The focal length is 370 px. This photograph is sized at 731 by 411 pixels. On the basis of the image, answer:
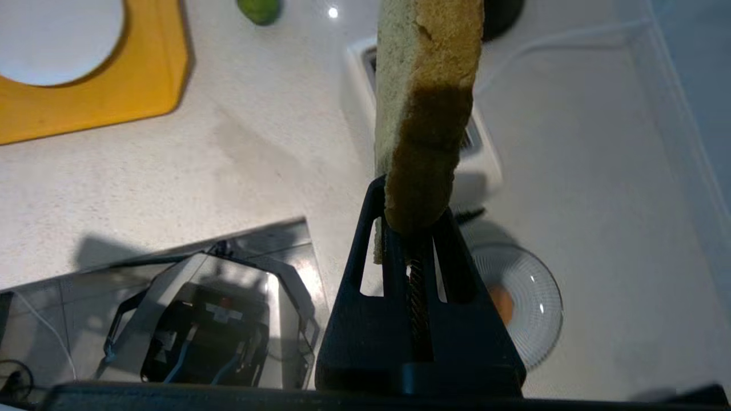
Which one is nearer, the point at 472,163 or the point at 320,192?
the point at 472,163

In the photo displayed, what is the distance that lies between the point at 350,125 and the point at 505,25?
0.305m

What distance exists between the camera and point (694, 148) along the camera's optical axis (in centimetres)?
57.2

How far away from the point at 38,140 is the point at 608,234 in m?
0.858

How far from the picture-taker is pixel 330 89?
0.563 m

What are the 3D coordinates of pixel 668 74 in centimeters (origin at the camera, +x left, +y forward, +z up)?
(-48.7, 58.6, 21.2)

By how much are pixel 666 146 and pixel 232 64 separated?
2.336 ft

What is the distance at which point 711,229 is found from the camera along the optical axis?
56.8 centimetres

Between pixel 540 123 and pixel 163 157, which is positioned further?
pixel 540 123

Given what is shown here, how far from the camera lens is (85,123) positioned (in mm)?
523

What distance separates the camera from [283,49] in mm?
567

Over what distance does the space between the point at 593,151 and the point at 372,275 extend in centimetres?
41.1

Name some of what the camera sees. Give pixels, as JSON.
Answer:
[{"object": "bread", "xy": [426, 108]}]

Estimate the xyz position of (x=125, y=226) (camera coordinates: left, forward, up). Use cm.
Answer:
(33.7, 51.0, -2.8)

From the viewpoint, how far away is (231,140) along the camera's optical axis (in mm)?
540

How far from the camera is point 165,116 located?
53.7 cm

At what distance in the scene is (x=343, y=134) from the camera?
55.5 cm

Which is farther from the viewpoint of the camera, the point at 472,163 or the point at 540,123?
the point at 540,123
